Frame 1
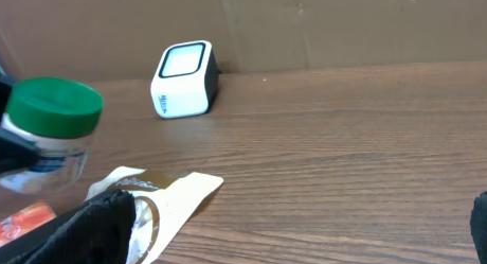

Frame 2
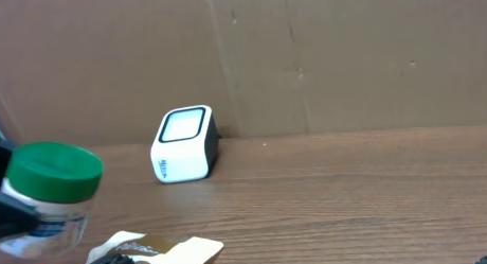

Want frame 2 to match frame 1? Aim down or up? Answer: down
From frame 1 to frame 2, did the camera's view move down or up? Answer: up
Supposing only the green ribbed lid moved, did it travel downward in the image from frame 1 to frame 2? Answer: yes
